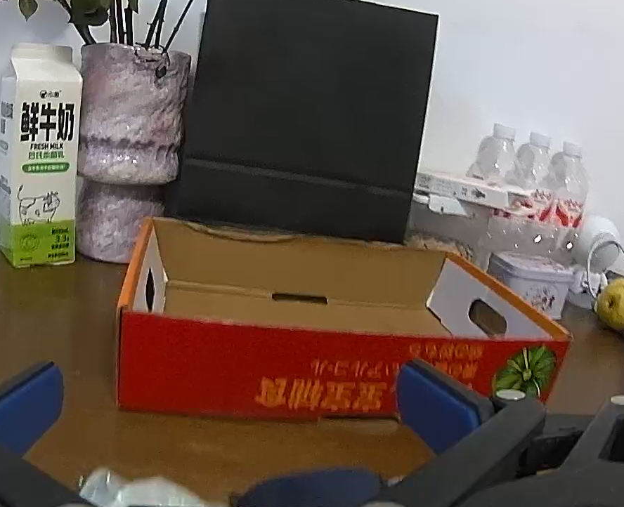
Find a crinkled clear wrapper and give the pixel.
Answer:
(127, 491)

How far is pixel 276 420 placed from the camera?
0.334 meters

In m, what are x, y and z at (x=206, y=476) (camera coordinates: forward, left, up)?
(0.269, 0.055, -0.125)

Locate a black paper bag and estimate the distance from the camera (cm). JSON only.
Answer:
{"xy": [303, 119], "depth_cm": 55.3}

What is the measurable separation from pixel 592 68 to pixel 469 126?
247 mm

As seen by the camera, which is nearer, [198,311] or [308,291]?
[198,311]

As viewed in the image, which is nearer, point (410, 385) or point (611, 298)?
point (410, 385)

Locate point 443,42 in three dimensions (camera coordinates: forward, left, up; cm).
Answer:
(66.1, -18.7, 28.3)

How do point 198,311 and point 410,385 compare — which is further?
point 198,311

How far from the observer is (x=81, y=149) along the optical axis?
51.6cm

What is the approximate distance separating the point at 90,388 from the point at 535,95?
0.691m

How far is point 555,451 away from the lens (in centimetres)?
8.9

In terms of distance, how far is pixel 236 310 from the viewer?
19.87 inches

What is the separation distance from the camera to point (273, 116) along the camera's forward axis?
54.9 centimetres

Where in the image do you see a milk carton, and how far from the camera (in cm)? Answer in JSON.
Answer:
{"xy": [38, 161], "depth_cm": 47.4}

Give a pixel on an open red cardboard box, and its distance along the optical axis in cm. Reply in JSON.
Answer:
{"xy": [325, 365], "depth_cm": 32.4}

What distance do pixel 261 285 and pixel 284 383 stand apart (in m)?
0.231

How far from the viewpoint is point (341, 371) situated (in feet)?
1.077

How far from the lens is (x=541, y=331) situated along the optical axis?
0.409 meters

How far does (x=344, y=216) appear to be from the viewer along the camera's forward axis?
0.585m

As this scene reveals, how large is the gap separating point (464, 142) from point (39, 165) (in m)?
0.547
